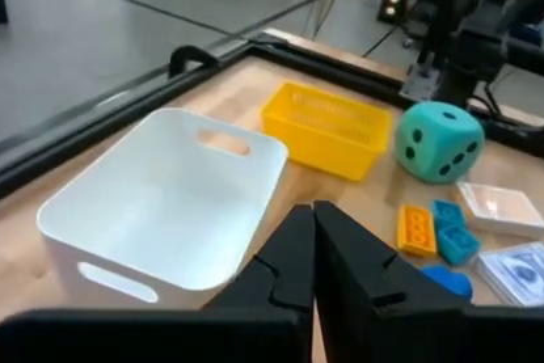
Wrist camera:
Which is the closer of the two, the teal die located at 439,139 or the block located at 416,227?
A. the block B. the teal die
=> A
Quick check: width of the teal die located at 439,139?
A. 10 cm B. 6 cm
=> A
